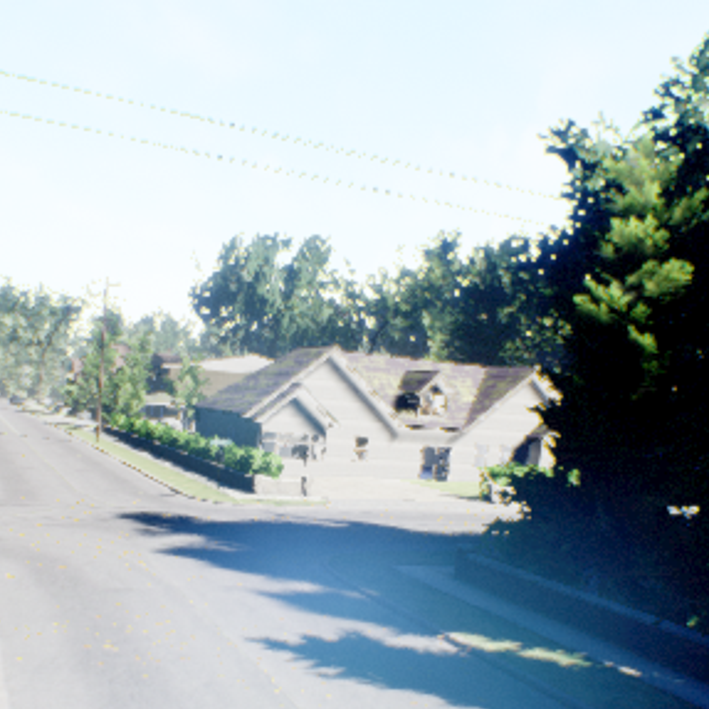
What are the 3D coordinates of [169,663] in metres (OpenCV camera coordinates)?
(-3.07, 5.16, 12.24)

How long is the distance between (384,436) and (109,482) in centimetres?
1960

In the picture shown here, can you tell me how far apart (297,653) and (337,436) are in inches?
1365

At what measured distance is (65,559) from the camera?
18.9 meters

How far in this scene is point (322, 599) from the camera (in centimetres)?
1761

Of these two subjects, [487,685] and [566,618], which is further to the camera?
[566,618]

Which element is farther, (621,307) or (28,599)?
(621,307)

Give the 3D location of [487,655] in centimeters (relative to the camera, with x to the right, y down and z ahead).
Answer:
(246, 565, 1421)

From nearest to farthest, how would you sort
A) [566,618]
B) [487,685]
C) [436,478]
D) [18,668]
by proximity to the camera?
[18,668] → [487,685] → [566,618] → [436,478]

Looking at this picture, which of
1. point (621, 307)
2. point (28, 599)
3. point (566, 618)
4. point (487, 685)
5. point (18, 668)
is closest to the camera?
point (18, 668)

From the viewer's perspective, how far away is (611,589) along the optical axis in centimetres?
2192

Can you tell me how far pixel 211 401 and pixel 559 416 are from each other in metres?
36.1

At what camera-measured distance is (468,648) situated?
14537mm

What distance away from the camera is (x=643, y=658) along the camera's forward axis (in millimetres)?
15142

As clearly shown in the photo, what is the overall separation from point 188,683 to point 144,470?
30.5m

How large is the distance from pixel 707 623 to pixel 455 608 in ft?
17.1

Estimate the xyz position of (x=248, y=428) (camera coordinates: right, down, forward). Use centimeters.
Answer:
(-625, 458, 4547)

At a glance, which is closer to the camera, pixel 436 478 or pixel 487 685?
pixel 487 685

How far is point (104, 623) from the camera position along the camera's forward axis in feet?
46.0

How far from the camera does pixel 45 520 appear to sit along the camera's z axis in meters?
24.1

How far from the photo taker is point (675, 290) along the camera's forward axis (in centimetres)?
1848

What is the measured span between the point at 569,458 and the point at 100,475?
25604 mm

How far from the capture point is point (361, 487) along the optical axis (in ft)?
140
